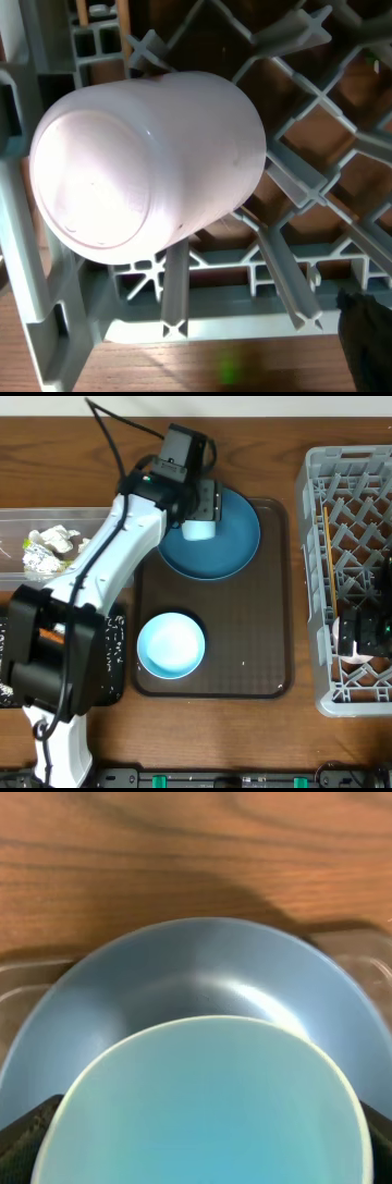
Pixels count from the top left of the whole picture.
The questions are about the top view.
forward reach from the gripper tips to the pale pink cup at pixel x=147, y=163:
0.02 m
